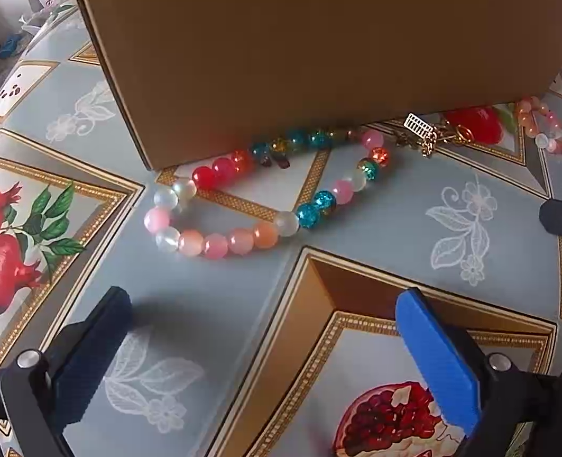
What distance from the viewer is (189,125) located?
0.121m

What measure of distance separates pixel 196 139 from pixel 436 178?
11.5 cm

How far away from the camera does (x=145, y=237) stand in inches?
4.97

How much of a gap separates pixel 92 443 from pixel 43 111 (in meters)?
0.190

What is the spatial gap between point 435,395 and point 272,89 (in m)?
0.121

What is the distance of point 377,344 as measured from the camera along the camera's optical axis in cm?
11.1

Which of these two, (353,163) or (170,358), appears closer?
(170,358)

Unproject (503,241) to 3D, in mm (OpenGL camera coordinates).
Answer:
(108, -9, -132)

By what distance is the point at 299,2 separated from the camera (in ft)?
0.281

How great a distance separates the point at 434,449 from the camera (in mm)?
94

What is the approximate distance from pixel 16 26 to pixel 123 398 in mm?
1853

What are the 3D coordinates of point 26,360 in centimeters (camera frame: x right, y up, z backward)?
(-6.4, -3.5, -5.9)

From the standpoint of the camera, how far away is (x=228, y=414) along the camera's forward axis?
3.84 inches

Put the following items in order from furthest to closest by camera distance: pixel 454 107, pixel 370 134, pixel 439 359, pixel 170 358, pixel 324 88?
1. pixel 454 107
2. pixel 370 134
3. pixel 324 88
4. pixel 170 358
5. pixel 439 359

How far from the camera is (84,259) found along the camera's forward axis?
0.120 m

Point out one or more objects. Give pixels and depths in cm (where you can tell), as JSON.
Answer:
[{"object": "table", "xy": [206, 324], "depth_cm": 11.2}, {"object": "multicolour bead bracelet", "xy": [264, 197]}, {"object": "cardboard box", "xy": [312, 23], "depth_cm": 9.5}]

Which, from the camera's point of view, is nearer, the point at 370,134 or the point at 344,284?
the point at 344,284

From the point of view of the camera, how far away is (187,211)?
0.435 feet
